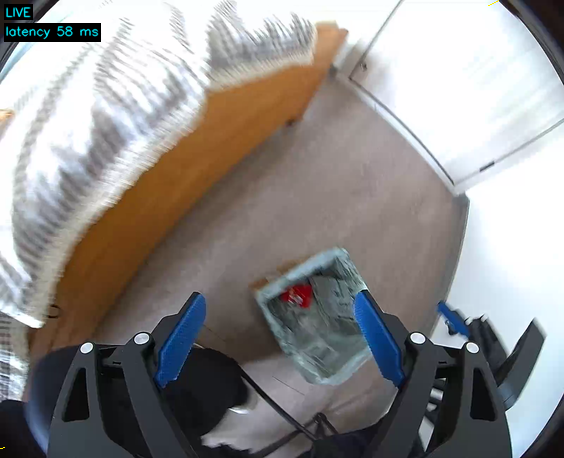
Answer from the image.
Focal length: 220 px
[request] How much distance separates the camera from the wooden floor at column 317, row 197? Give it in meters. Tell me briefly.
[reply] Somewhere near 0.686 metres.
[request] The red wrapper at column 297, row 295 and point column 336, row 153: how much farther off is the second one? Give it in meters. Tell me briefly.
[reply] Roughly 0.188 metres farther from the camera.
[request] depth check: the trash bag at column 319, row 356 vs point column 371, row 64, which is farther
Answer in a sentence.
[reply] Point column 371, row 64, it's more distant.
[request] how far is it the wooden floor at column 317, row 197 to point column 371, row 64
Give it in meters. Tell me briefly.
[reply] Best guess: 0.747 metres.
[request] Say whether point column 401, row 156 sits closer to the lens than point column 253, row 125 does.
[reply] nope
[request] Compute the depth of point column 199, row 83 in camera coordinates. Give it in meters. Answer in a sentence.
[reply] The camera is 0.188 metres from point column 199, row 83.
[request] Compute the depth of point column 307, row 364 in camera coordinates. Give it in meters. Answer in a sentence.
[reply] Point column 307, row 364 sits about 0.390 metres away.
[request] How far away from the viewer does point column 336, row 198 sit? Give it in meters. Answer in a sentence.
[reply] Its depth is about 0.702 metres.
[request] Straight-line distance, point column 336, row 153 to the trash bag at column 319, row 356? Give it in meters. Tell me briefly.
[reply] Just about 0.686 metres.
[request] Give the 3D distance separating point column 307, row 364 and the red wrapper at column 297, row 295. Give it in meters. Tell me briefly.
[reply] approx 0.203 metres
